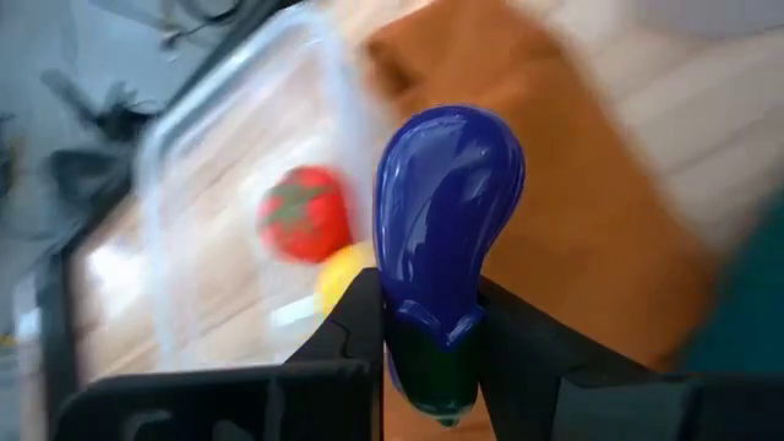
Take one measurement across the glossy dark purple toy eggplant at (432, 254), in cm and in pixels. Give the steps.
Physical span ≈ 6.8 cm
Edges: (402, 391), (466, 106)
Span in the image = √((466 − 402)² + (391 − 106)²) = 292 px
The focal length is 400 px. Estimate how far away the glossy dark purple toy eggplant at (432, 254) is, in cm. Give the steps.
Distance = focal length × physical span ÷ span in the image = 400 × 6.8 ÷ 292 = 9.3 cm
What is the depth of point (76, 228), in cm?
44.2
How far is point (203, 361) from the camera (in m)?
0.32
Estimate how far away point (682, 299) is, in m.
0.14
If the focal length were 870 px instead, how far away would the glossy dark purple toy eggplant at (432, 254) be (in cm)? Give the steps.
Distance = focal length × physical span ÷ span in the image = 870 × 6.8 ÷ 292 = 20.3 cm
